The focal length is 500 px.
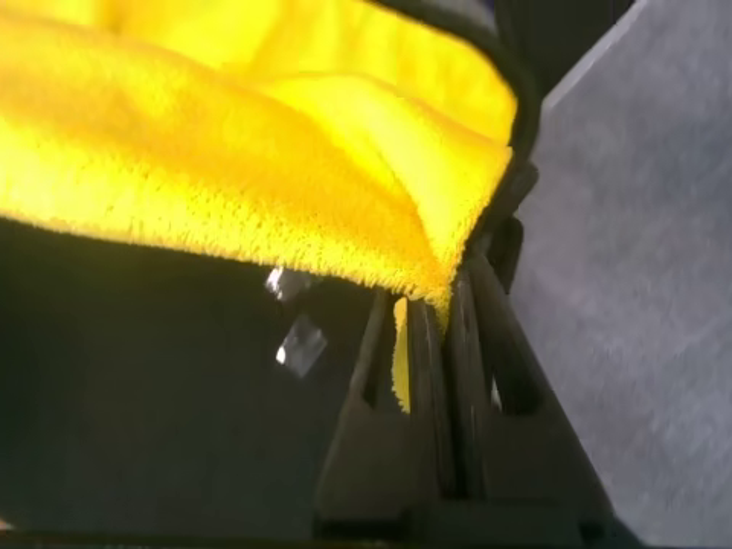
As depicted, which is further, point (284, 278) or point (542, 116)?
point (284, 278)

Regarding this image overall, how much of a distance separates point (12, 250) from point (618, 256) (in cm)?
30.7

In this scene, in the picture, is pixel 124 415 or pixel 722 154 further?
pixel 124 415

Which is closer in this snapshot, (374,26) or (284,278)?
(374,26)

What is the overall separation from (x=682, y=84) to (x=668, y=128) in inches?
0.79

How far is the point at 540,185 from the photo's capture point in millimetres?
230

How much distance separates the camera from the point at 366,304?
0.812 feet

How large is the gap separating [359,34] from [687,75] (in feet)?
0.49

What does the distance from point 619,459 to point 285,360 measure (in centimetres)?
17.4

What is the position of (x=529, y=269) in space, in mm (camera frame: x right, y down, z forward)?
(79, -3, 234)

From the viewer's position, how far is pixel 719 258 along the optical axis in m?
0.22

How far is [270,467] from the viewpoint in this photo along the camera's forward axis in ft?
0.86

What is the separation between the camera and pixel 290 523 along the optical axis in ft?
0.86

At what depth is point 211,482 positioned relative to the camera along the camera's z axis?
0.27 m

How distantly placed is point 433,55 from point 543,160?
70 mm

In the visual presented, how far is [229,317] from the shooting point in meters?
0.26

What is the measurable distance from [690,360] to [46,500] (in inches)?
13.57

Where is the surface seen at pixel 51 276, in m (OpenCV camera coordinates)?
(-0.165, 0.001, 0.268)

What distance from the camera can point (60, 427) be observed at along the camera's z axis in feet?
0.90

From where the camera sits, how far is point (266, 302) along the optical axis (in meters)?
0.25

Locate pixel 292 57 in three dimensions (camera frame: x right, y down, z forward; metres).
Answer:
(-0.031, -0.092, 0.212)
